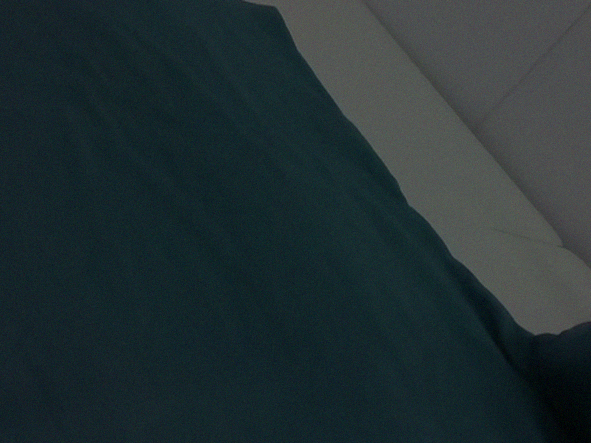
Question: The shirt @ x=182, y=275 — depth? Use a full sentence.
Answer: Looking through the camera, the shirt @ x=182, y=275 is about 0.39 m away.

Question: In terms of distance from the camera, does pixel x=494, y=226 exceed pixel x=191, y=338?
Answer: Yes.

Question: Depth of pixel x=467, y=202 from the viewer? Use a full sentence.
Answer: The distance between the lens and pixel x=467, y=202 is 0.78 m.

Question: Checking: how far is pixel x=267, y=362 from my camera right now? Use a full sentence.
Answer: Seen from the camera, pixel x=267, y=362 lies at a depth of 0.38 m.

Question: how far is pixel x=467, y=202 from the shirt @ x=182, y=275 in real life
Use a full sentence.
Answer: Pixel x=467, y=202 lies at a distance from the shirt @ x=182, y=275 of about 0.45 m.

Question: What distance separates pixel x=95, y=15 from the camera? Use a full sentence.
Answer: The depth at pixel x=95, y=15 is 0.54 m.

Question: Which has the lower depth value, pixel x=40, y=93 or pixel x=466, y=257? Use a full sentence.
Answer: Between pixel x=466, y=257 and pixel x=40, y=93, the nearer to the camera turns out to be pixel x=40, y=93.

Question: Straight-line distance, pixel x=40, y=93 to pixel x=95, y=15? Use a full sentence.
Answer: The 3D distance between pixel x=40, y=93 and pixel x=95, y=15 comes to 0.13 m.

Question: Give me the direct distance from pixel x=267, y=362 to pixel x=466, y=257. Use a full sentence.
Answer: Measured in 3D, the distance from pixel x=267, y=362 to pixel x=466, y=257 is 0.32 m.

